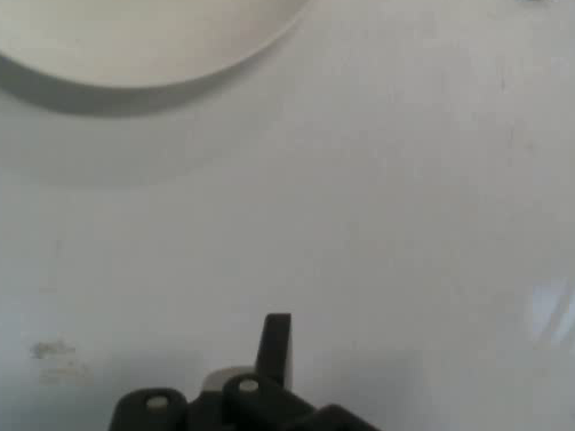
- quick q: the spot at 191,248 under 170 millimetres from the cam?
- no
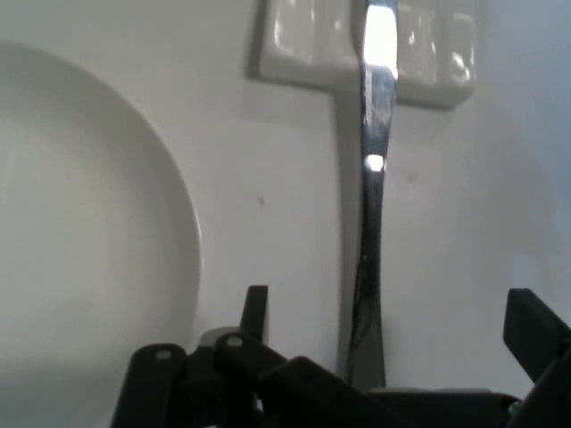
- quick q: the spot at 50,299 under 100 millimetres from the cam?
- no
